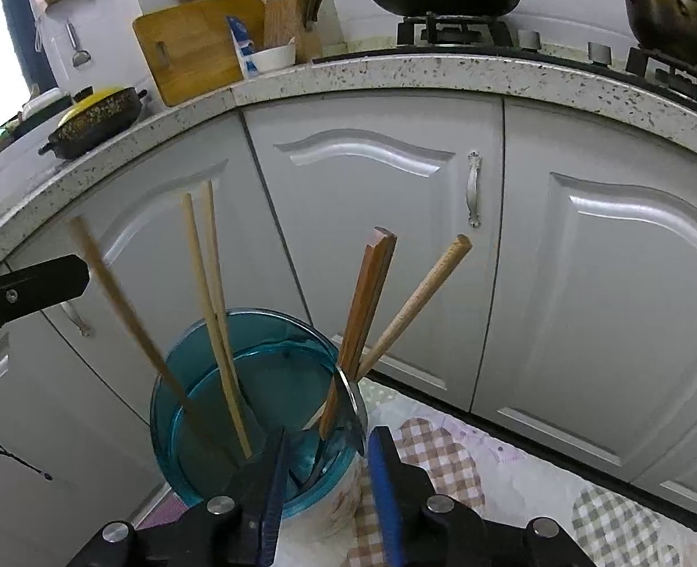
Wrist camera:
What distance is pixel column 509, row 242 from the camera at? (in centimetres)
Answer:
about 45.4 centimetres
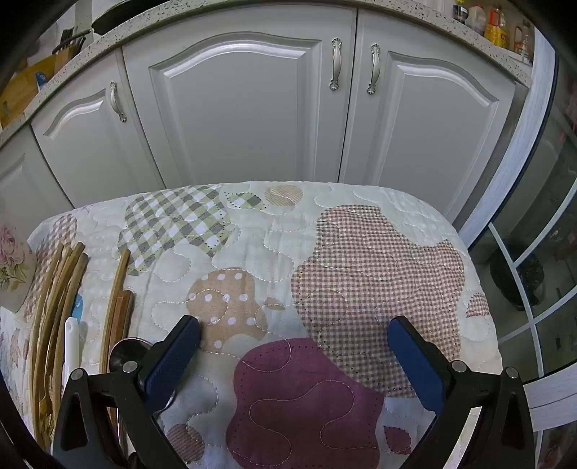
What distance is pixel column 436, row 316 from the camera at? (in centimetres)
Answer:
about 10.7 centimetres
